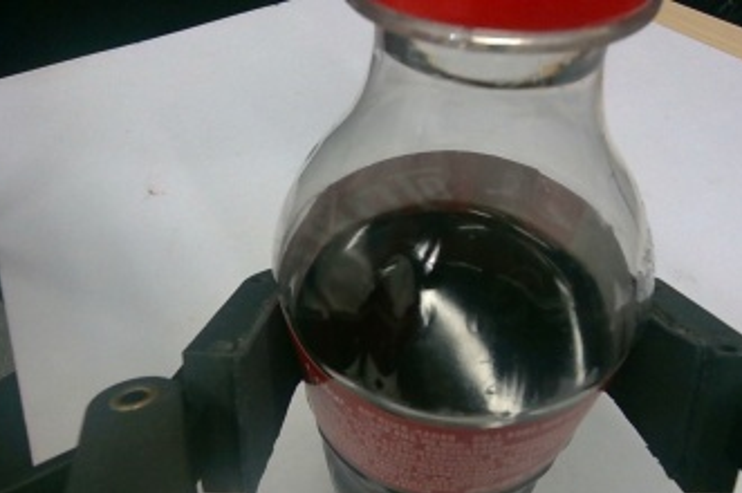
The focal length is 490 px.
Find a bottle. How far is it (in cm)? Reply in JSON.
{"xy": [465, 267], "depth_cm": 7.1}
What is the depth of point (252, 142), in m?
0.319
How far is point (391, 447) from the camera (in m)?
0.081
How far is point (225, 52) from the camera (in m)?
0.400
